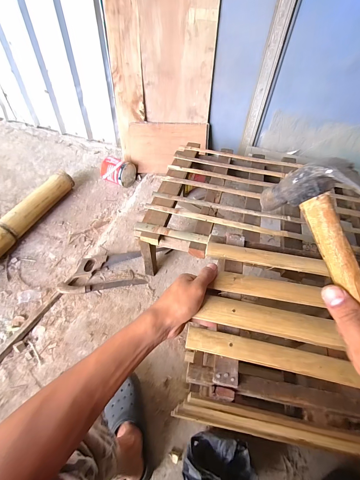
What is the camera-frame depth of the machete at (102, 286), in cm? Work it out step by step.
Edge pixels: (56, 288), (147, 283)
True size across the view ~ 38.6 cm
Size in pixels = sqrt((147 - 56)**2 + (288 - 283)**2) = 91 px
Focal length ~ 230 px
Depth = focal length * true size / size in pixels = 230 * 38.6 / 91 = 97.6 cm
